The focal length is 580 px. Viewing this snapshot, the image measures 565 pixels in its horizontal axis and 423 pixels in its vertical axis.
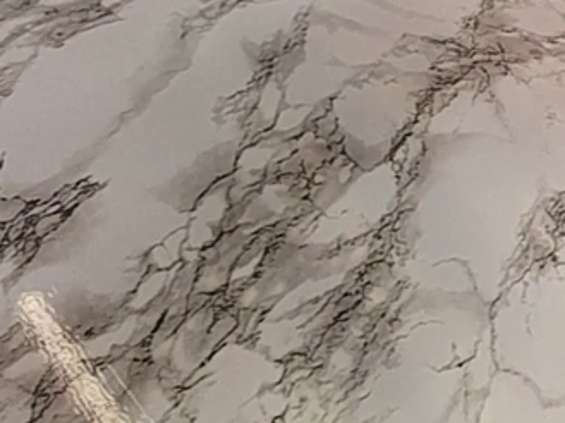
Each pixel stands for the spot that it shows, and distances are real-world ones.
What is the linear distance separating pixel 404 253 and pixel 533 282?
0.09m

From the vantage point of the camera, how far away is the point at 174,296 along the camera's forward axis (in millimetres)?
266

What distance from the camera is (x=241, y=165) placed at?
1.021ft

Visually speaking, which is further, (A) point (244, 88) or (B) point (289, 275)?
(A) point (244, 88)

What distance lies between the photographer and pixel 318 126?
339mm

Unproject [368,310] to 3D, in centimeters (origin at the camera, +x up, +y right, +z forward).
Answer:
(-5.0, 4.3, 28.7)

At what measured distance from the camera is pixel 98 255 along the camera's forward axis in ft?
0.87

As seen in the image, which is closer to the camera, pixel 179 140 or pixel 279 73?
pixel 179 140

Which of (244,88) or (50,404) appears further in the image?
(244,88)

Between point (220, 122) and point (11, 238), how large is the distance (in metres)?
0.13

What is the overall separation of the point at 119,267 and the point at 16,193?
0.217ft

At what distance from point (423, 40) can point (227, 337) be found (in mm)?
268

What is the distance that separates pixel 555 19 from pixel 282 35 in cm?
28.9

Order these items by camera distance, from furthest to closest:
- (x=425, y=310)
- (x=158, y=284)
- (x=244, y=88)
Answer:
(x=244, y=88)
(x=425, y=310)
(x=158, y=284)

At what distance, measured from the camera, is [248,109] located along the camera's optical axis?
0.33m

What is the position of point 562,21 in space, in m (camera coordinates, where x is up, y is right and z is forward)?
(0.183, 0.263, 0.488)

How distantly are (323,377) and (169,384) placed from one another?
7.2cm

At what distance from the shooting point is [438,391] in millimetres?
275

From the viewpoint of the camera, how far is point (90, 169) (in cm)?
28.7

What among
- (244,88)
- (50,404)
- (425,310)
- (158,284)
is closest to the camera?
(50,404)

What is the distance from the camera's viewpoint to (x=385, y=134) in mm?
349

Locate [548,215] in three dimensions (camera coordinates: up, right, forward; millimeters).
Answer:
(-2, 174, 353)

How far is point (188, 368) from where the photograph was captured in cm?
25.1
